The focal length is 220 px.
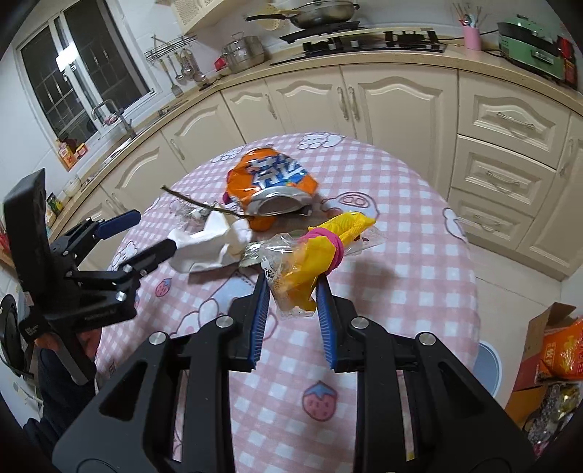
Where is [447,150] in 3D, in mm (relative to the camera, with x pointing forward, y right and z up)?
(607, 527, 253)

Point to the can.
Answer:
[273, 182]

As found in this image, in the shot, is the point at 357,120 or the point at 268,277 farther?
the point at 357,120

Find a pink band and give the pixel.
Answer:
(338, 247)

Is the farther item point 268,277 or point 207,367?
point 268,277

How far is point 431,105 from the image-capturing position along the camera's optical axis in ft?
1.752

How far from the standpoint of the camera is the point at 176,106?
3.744 ft

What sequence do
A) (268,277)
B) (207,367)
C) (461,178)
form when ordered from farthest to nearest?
(461,178) → (268,277) → (207,367)

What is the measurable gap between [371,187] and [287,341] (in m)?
0.189

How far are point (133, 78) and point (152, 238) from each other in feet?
5.475

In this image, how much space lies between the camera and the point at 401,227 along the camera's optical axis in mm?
202

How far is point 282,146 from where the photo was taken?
1.269ft

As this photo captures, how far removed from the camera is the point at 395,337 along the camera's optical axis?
0.071 m

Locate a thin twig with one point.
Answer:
(204, 206)

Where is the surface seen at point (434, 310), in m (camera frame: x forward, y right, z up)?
(0.140, 0.110, -0.067)

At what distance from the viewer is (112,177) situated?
0.836 metres

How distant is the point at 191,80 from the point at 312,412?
6.542ft

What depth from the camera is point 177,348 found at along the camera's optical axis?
0.222 feet

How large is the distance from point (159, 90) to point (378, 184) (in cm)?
180.8

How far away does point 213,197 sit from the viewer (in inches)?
13.79
